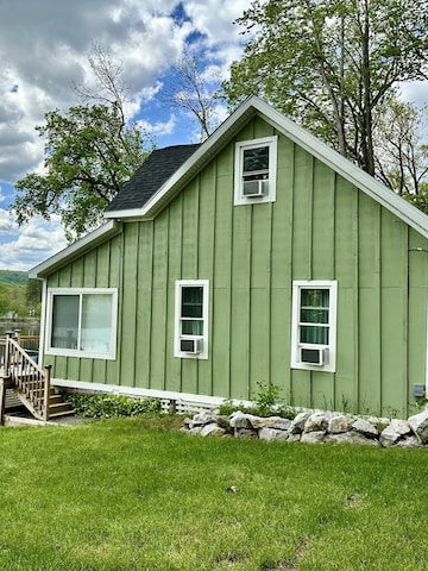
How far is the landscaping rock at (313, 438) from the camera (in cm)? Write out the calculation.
Endpoints: (300, 438), (325, 437)
Physical size ~ 35.5 cm
Apparent size = sqrt((325 - 300)**2 + (438 - 437)**2) = 25 px
Focal length ~ 460 px
Depth = focal length * physical size / apparent size = 460 * 35.5 / 25 = 653.2 cm
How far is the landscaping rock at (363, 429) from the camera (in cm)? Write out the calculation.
Endpoints: (352, 421), (378, 435)
Physical size ~ 40.9 cm
Apparent size = sqrt((378 - 352)**2 + (435 - 421)**2) = 30 px
Depth = focal length * physical size / apparent size = 460 * 40.9 / 30 = 627.1 cm
